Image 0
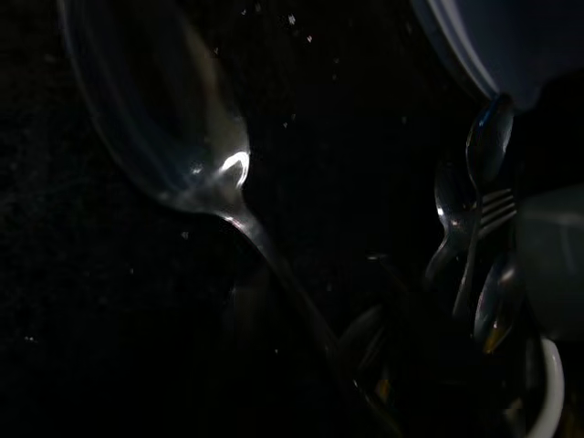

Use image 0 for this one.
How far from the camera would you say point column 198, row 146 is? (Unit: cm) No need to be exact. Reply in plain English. Roughly 10 cm from the viewpoint.
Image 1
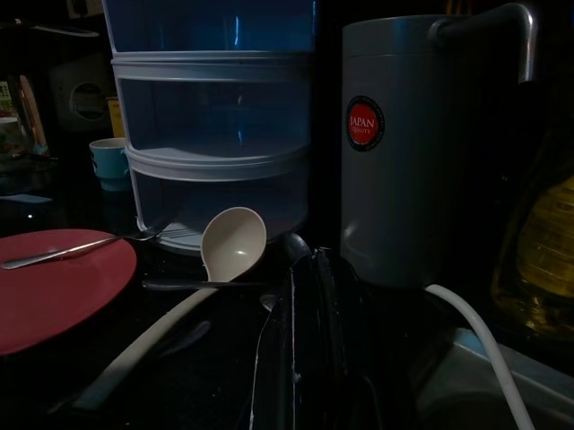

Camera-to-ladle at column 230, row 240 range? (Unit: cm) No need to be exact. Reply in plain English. 38 cm, roughly.
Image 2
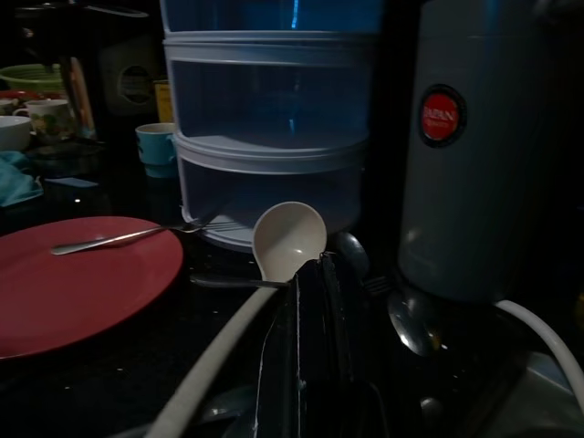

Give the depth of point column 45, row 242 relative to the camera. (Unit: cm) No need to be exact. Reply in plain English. Approximately 40 cm.
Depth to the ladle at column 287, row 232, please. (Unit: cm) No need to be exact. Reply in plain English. About 32 cm from the camera.
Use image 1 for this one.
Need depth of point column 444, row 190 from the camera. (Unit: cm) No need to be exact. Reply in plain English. About 32 cm.
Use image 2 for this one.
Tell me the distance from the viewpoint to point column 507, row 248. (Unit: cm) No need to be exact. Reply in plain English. Close to 30 cm.
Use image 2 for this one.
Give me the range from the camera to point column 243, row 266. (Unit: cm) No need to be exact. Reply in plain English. Depth: 39 cm.
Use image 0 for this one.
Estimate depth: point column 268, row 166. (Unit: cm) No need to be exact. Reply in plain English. That's 14 cm.
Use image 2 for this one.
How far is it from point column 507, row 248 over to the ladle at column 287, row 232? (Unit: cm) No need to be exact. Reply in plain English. 18 cm or so.
